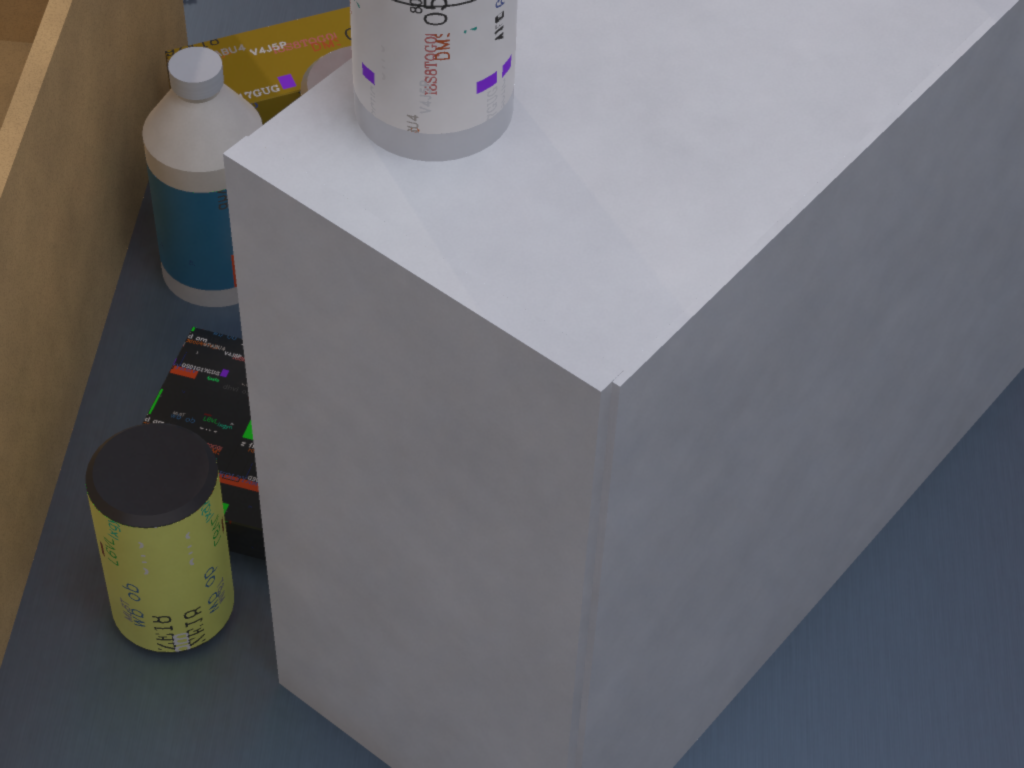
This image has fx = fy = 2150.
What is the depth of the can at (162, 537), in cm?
108.3
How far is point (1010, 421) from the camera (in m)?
1.271
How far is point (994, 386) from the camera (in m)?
1.262
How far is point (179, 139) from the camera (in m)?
1.220
